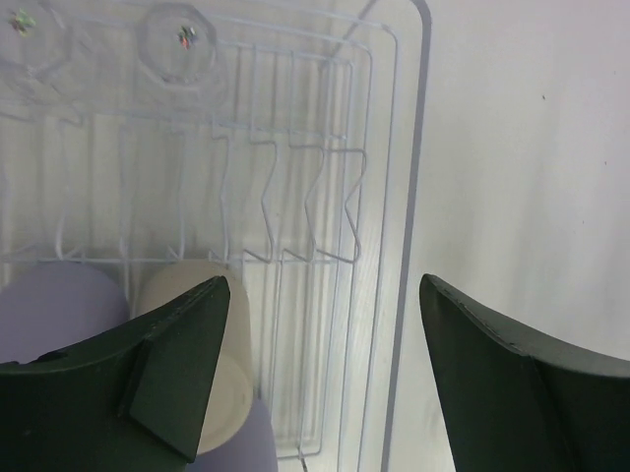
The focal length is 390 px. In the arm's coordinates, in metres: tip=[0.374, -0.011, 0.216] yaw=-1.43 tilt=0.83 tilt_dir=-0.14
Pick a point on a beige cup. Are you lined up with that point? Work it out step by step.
Beige cup: at (232, 385)
Going straight down, the gripper lands at: (261, 240)
Gap right in the image ≈ -0.034 m
Gap up in the image ≈ -0.060 m
Image right, in the arm's axes = (cos(yaw), sin(yaw)) = (cos(-1.43), sin(-1.43)) = (0.140, -0.990)
Image up, in the arm's axes = (-sin(yaw), cos(yaw)) = (0.990, 0.140)
Move = gap right × image right + gap up × image up = -0.034 × (0.140, -0.990) + (-0.060) × (0.990, 0.140) = (-0.064, 0.025) m
Target = tip + move = (0.374, -0.011) + (-0.064, 0.025) = (0.310, 0.014) m
Distance to move = √((-0.064)² + 0.025²) = 0.069 m
Lined up (within 0.02 m)? 0.069 ≥ 0.02, so no
